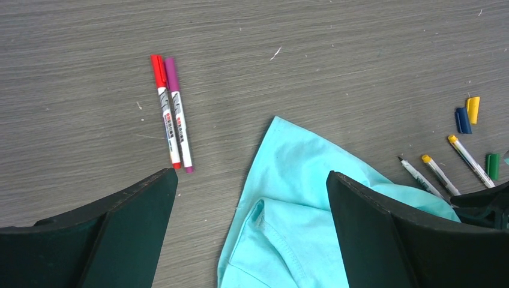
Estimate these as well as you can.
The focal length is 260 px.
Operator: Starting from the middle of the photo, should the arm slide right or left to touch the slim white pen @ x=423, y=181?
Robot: right
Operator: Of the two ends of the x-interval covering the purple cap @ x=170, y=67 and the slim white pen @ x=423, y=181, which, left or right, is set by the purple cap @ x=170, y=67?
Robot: left
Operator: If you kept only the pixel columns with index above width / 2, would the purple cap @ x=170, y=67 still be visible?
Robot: no
